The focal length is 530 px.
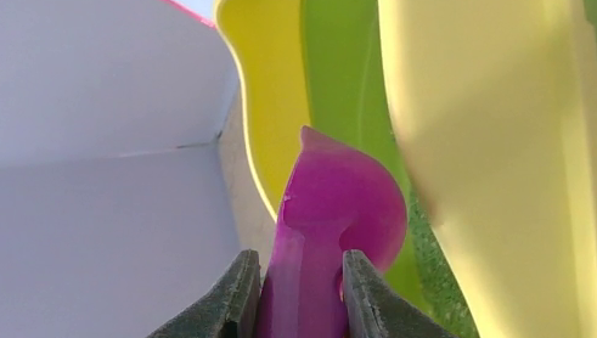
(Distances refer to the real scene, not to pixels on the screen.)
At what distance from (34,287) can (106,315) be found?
144 millimetres

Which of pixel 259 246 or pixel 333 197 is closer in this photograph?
pixel 333 197

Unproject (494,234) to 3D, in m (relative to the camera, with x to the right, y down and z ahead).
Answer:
(0.075, 0.025, 0.199)

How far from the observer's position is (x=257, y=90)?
419mm

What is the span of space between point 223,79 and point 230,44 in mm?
581

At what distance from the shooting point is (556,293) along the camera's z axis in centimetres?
19.9

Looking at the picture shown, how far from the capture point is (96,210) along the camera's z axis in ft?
3.59

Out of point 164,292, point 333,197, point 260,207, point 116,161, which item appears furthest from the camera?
point 116,161

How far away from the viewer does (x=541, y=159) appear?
0.20m

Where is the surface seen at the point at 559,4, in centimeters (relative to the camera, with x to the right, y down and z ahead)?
(9.7, -6.1, 19.7)

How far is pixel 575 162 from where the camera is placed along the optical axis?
0.20 m

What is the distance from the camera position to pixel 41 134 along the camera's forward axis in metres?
0.99

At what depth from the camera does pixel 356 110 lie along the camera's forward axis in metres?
0.46

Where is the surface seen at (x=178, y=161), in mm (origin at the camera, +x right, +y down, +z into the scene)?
(-268, -16, 1186)

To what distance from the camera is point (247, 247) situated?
1.04m

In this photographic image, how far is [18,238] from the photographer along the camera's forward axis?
3.376 feet

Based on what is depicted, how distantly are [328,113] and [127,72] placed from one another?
1.761ft

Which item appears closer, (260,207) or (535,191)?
(535,191)

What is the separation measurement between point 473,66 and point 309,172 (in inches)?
2.95

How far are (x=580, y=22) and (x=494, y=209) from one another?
0.249 feet

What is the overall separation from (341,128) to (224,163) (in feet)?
2.24

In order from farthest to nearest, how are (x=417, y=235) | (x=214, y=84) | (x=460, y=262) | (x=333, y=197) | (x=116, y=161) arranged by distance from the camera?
(x=116, y=161) → (x=214, y=84) → (x=417, y=235) → (x=460, y=262) → (x=333, y=197)
